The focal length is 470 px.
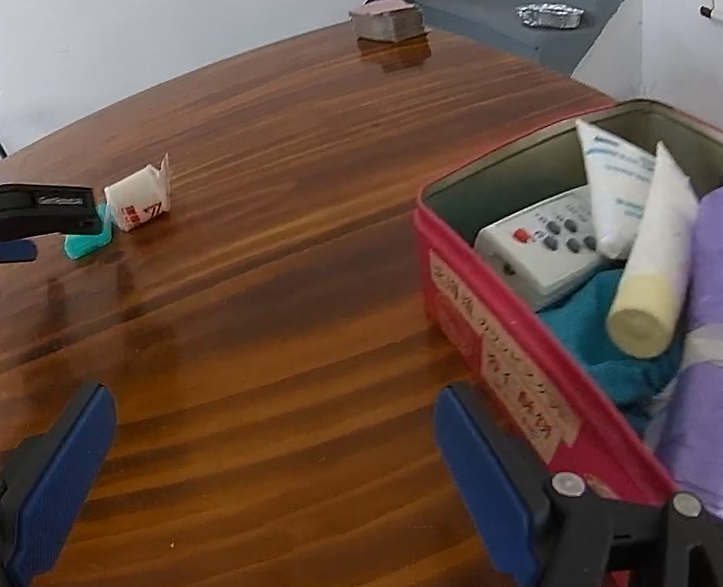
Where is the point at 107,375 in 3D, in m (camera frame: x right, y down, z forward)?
(-0.133, 0.046, 0.222)

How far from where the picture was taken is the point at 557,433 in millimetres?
135

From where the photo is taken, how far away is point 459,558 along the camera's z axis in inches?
5.41

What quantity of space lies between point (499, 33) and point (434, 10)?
1.571 ft

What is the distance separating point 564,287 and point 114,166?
45.7cm

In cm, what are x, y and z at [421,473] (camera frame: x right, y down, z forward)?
(2.4, 6.5, 16.3)

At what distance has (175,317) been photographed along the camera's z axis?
24.8 centimetres

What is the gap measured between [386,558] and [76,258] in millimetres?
310

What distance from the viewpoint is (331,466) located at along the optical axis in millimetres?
171

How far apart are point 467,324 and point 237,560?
12.2 cm

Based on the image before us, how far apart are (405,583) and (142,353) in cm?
17.7

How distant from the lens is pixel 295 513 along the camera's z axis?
0.520 ft

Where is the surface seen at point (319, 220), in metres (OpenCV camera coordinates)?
(-0.026, -0.046, 0.291)

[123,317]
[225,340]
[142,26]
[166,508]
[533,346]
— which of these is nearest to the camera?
[533,346]

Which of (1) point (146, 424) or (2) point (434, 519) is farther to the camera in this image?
(1) point (146, 424)

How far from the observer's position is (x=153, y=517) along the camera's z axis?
160mm

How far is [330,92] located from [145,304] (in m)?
0.31

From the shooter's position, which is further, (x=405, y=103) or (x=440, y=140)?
(x=405, y=103)

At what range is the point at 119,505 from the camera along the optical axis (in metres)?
0.17

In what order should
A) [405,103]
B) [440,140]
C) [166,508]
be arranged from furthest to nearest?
[405,103] > [440,140] > [166,508]

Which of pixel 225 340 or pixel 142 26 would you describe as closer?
pixel 225 340

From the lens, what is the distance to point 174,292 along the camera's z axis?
0.863 ft

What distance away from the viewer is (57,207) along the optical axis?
209 millimetres
